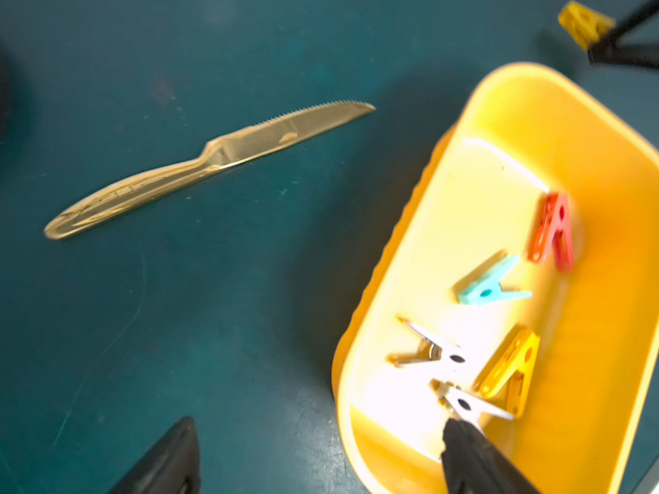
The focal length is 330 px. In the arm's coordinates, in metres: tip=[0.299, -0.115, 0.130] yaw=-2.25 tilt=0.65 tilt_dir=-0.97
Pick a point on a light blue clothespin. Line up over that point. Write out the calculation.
Light blue clothespin: at (488, 287)
Spot straight below the gripper: (286, 368)
Gap right in the image: about 0.140 m
Gap up in the image: about 0.048 m
Image right, in the arm's axes = (cos(yaw), sin(yaw)) = (cos(-2.25), sin(-2.25)) = (-0.628, -0.778)
Image up, in the arm's axes = (-sin(yaw), cos(yaw)) = (0.778, -0.628)
Move = gap right * image right + gap up * image up = 0.140 * (-0.628, -0.778) + 0.048 * (0.778, -0.628) = (-0.051, -0.139) m
New position = tip + move = (0.299, -0.115) + (-0.051, -0.139) = (0.248, -0.254) m
Length of the move = sqrt((-0.051)^2 + (-0.139)^2) = 0.148 m
Already lined up (within 0.02 m)? 0.148 >= 0.02, so no
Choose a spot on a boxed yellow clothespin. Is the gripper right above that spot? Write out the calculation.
Boxed yellow clothespin: at (512, 370)
Spot straight below the gripper: (286, 368)
Gap right in the image: about 0.158 m
Gap up in the image: about -0.005 m
Image right, in the arm's axes = (cos(yaw), sin(yaw)) = (cos(-2.25), sin(-2.25)) = (-0.628, -0.778)
Image up, in the arm's axes = (-sin(yaw), cos(yaw)) = (0.778, -0.628)
Move = gap right * image right + gap up * image up = 0.158 * (-0.628, -0.778) + (-0.005) * (0.778, -0.628) = (-0.103, -0.120) m
New position = tip + move = (0.299, -0.115) + (-0.103, -0.120) = (0.196, -0.235) m
Length of the move = sqrt((-0.103)^2 + (-0.120)^2) = 0.158 m
Lined up (within 0.02 m)? 0.158 >= 0.02, so no
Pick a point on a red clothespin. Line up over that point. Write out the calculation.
Red clothespin: at (553, 230)
Spot straight below the gripper: (286, 368)
Gap right in the image: about 0.198 m
Gap up in the image: about 0.089 m
Image right, in the arm's axes = (cos(yaw), sin(yaw)) = (cos(-2.25), sin(-2.25)) = (-0.628, -0.778)
Image up, in the arm's axes = (-sin(yaw), cos(yaw)) = (0.778, -0.628)
Move = gap right * image right + gap up * image up = 0.198 * (-0.628, -0.778) + 0.089 * (0.778, -0.628) = (-0.055, -0.210) m
New position = tip + move = (0.299, -0.115) + (-0.055, -0.210) = (0.244, -0.325) m
Length of the move = sqrt((-0.055)^2 + (-0.210)^2) = 0.217 m
Already lined up (within 0.02 m)? 0.217 >= 0.02, so no
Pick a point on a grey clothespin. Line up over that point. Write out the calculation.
Grey clothespin: at (468, 407)
Spot straight below the gripper: (286, 368)
Gap right in the image: about 0.126 m
Gap up in the image: about -0.028 m
Image right, in the arm's axes = (cos(yaw), sin(yaw)) = (cos(-2.25), sin(-2.25)) = (-0.628, -0.778)
Image up, in the arm's axes = (-sin(yaw), cos(yaw)) = (0.778, -0.628)
Move = gap right * image right + gap up * image up = 0.126 * (-0.628, -0.778) + (-0.028) * (0.778, -0.628) = (-0.101, -0.080) m
New position = tip + move = (0.299, -0.115) + (-0.101, -0.080) = (0.198, -0.195) m
Length of the move = sqrt((-0.101)^2 + (-0.080)^2) = 0.129 m
Already lined up (within 0.02 m)? 0.129 >= 0.02, so no
